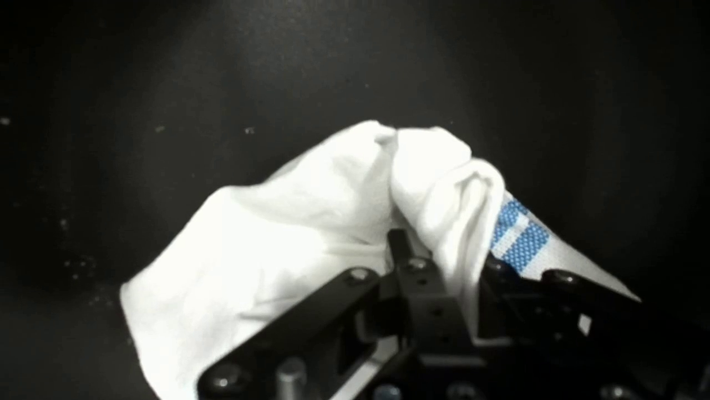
**Question:** Of the spot at pixel <229, 374> and the spot at pixel <648, 126>, is the latter farther from the camera?
**Answer:** Yes.

**Question:** Of the spot at pixel <450, 223> and the blue-striped white towel at <299, 228>, is the latter farther from the camera?
**Answer:** Yes.

**Question:** Of the spot at pixel <478, 369> and the spot at pixel <320, 245>, is the latter farther from the camera?
**Answer:** Yes.

**Question:** Of the spot at pixel <364, 290> and the bunched towel at <265, 244>, is the latter farther from the camera?
**Answer:** Yes.

**Question:** How far apart, point to point, are the blue-striped white towel at <299, 228> and the bunched towel at <265, 244>?
**Answer:** 0.7 inches.

